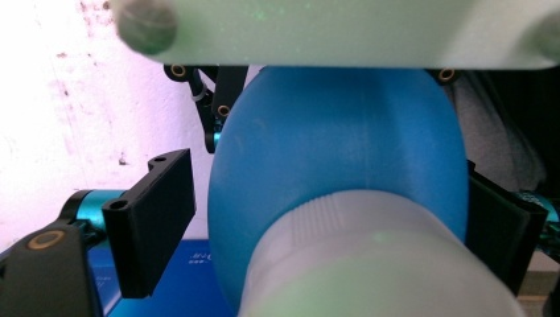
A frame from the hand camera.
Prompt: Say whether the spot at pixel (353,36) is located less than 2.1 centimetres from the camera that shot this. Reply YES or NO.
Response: NO.

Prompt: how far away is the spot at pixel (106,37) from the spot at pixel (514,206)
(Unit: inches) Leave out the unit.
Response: 11.2

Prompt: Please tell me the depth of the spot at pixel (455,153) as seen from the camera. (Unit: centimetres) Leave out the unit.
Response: 6.4

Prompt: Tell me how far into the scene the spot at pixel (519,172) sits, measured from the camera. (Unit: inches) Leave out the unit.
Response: 13.5

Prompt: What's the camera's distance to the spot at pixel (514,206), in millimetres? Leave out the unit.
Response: 70

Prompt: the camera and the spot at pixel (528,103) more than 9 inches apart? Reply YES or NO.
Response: YES.

